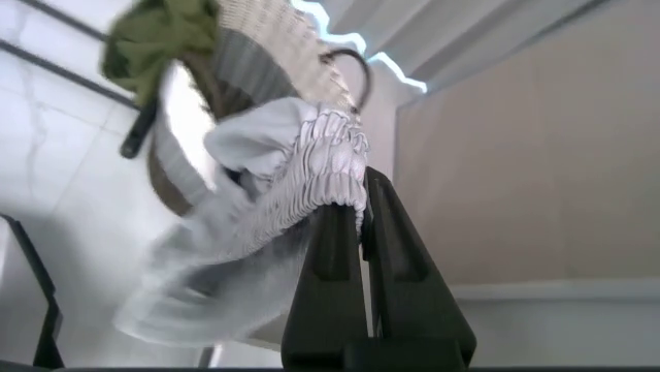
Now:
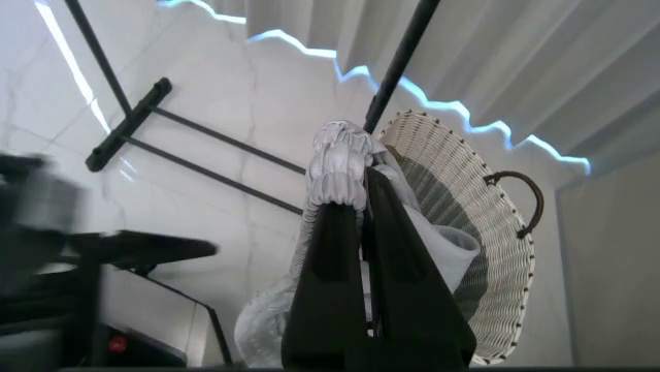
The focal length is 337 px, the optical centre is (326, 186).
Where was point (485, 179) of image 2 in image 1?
[320, 56]
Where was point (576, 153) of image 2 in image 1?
[417, 75]
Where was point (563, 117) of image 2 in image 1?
[410, 35]
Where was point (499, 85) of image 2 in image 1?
out of view
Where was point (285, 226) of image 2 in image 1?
[90, 112]
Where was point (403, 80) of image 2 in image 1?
out of view
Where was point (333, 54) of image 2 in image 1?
out of view
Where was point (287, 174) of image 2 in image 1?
[95, 46]
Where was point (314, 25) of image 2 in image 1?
out of view
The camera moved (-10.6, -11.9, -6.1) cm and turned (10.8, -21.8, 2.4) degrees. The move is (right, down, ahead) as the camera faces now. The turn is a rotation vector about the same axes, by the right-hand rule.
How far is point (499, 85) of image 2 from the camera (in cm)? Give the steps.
In image 1: out of view, so can't triangulate
Depth ≈ 124.8 cm
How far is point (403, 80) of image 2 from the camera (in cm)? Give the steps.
In image 1: out of view, so can't triangulate
Depth ≈ 142.6 cm
